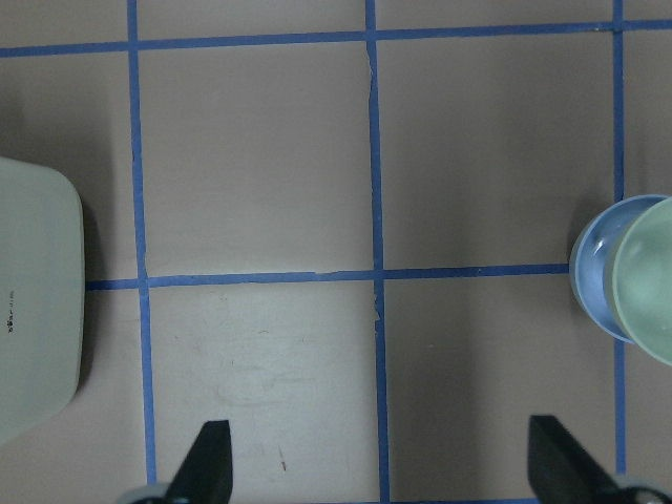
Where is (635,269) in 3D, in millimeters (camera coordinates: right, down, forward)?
(288, 15, 472)

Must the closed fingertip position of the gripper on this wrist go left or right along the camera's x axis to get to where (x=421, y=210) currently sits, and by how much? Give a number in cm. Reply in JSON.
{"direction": "right", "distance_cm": 7.1}

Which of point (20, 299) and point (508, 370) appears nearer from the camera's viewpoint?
point (20, 299)

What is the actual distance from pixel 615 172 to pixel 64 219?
534 mm

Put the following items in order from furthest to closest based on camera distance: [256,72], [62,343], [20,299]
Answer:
[256,72], [62,343], [20,299]

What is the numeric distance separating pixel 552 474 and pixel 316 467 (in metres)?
0.41

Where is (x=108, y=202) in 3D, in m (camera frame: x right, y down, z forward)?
(-0.234, -0.053, 0.496)

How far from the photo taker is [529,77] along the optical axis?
48.2 centimetres

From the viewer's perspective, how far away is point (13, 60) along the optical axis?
1.618 feet

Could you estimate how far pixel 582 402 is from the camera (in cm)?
49.0

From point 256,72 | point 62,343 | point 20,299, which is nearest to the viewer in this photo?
point 20,299

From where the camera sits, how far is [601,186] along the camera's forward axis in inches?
19.05

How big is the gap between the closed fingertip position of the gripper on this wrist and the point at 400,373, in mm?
343

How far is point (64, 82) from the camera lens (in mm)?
493

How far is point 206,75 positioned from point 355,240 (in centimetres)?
22.4

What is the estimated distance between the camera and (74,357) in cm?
47.2

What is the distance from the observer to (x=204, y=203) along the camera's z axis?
49.3 cm

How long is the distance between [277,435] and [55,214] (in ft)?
0.98

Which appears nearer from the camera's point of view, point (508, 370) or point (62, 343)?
point (62, 343)

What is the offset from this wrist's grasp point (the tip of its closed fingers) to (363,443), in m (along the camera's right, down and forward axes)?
(0.013, 0.136, 0.336)

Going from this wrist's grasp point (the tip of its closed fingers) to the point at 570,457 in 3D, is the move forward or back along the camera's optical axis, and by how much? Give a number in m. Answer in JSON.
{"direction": "back", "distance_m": 0.040}

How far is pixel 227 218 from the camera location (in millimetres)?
493

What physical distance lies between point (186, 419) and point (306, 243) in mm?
219

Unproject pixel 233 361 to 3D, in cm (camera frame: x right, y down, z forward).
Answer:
(-10.7, 11.0, 49.7)

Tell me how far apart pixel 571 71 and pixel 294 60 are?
0.28 meters

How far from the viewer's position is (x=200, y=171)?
0.49 m
